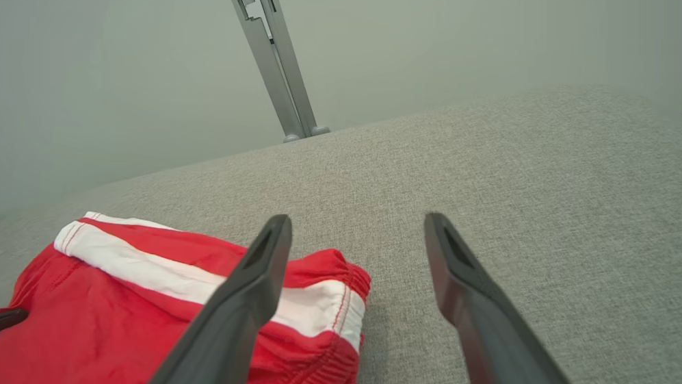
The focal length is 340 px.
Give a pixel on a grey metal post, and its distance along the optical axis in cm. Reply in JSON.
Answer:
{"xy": [271, 47], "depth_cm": 58.9}

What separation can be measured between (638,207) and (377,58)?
0.49 metres

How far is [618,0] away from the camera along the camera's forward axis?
575 millimetres

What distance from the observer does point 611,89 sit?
34.3cm

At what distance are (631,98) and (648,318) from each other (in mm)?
263

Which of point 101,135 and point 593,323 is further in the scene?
point 101,135

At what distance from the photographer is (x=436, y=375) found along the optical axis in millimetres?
158

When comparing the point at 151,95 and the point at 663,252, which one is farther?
the point at 151,95

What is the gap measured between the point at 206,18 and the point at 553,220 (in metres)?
0.58

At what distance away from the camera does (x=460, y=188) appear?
0.838ft

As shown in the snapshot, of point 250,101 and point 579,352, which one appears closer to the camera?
point 579,352

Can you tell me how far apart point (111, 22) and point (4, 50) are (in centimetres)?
20.1

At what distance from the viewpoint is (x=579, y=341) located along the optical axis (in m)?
0.15

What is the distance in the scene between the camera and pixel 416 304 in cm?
18.6

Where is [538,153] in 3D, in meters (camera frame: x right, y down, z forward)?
(0.161, -0.031, 0.272)

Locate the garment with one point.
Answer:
(113, 335)

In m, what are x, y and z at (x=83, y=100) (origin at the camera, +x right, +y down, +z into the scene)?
(-0.471, -0.168, 0.613)

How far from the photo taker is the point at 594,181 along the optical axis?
0.768ft

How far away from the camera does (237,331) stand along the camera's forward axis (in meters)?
0.07
